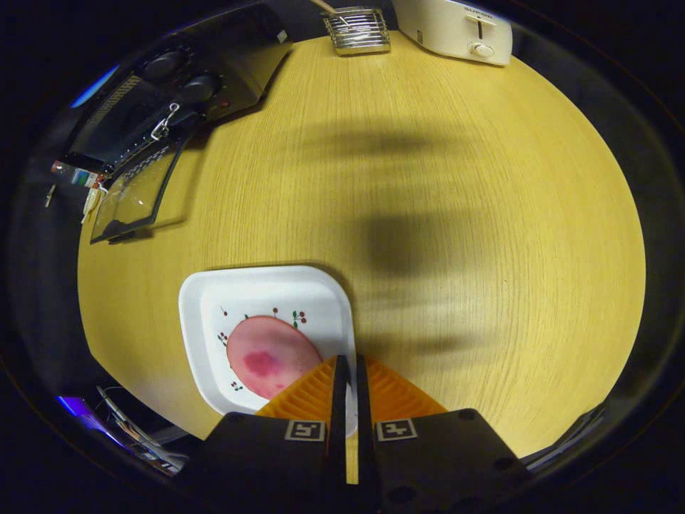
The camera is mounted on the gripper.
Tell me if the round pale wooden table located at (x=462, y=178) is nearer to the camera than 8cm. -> No
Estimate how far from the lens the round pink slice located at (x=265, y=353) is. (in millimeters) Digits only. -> 165
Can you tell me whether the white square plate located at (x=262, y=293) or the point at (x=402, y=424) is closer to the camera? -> point at (x=402, y=424)
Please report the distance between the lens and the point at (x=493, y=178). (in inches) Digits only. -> 5.6
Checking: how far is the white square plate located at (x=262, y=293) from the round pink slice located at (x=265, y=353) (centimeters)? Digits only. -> 5.7
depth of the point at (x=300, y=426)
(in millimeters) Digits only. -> 63
